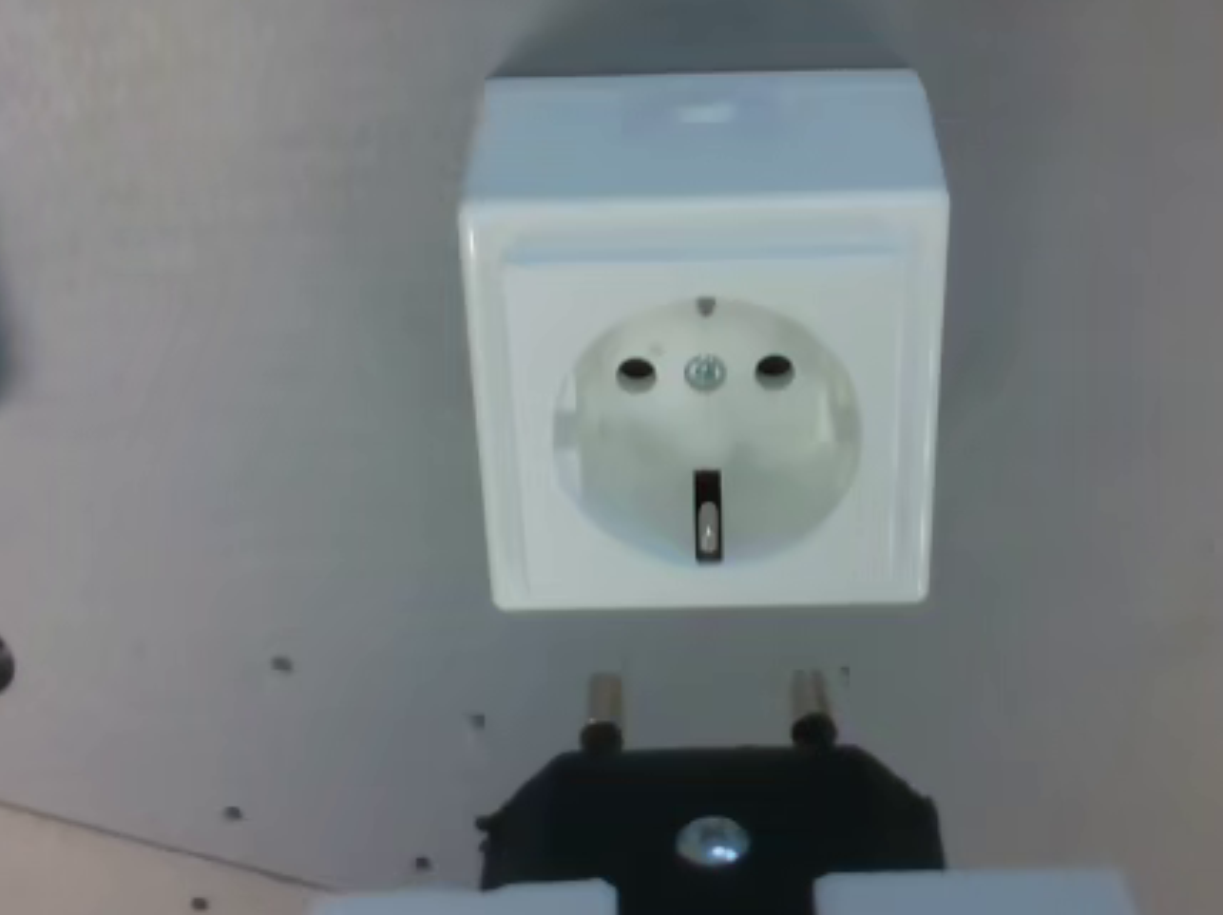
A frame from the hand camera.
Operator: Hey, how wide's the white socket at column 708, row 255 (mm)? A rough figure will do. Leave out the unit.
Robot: 59
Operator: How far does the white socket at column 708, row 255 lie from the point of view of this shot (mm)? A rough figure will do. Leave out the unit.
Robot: 213
